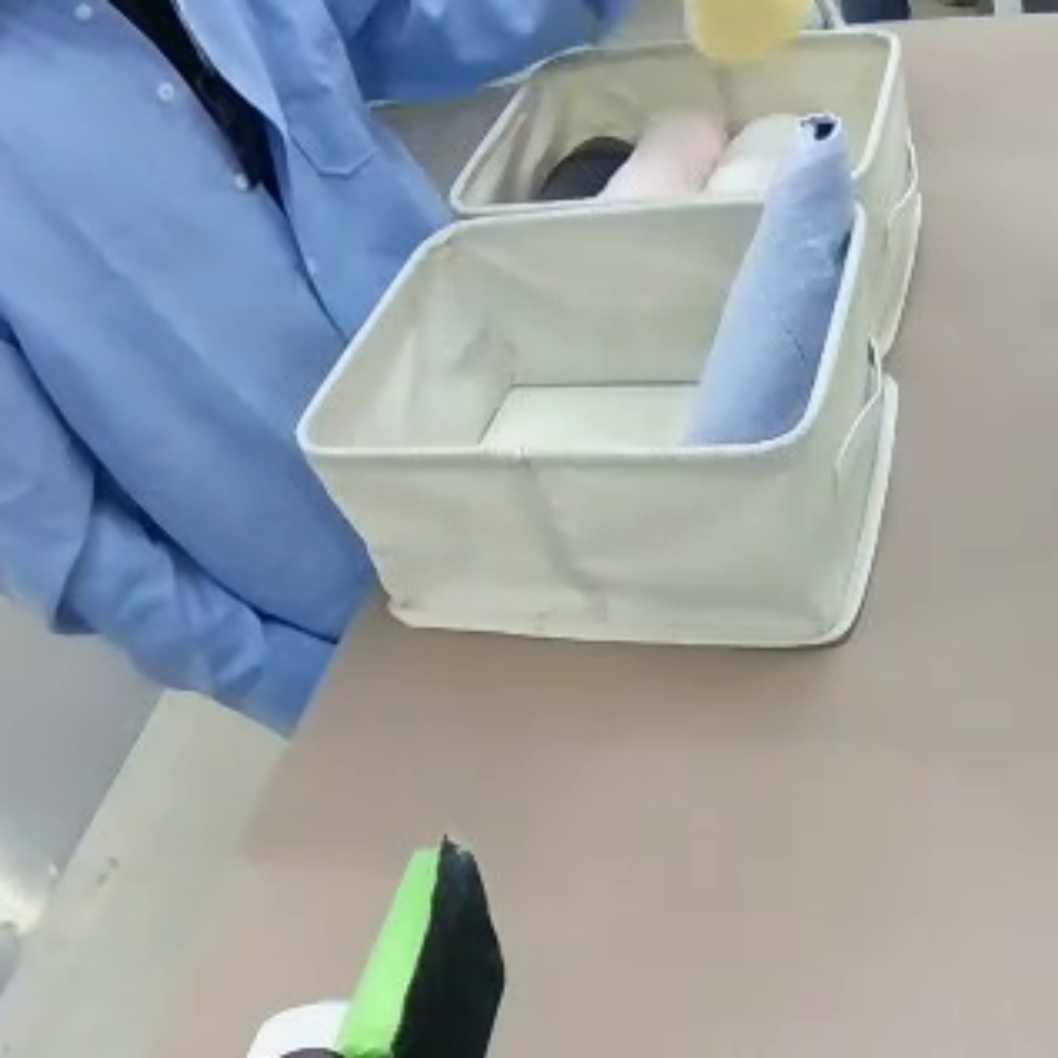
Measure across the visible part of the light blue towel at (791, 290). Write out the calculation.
Actual size: about 5.4 cm
Edges: (738, 274), (833, 304)
Size in the image = sqrt((833 - 738)^2 + (304 - 274)^2) = 100 px
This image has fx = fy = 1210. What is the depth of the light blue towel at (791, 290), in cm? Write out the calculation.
Depth = focal length * actual size / size in the image = 1210 * 5.4 / 100 = 65.3 cm
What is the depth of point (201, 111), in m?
0.645
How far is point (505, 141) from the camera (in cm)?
84.6
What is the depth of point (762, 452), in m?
0.531
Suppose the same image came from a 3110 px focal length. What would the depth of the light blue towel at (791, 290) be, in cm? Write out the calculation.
Depth = focal length * actual size / size in the image = 3110 * 5.4 / 100 = 167.9 cm
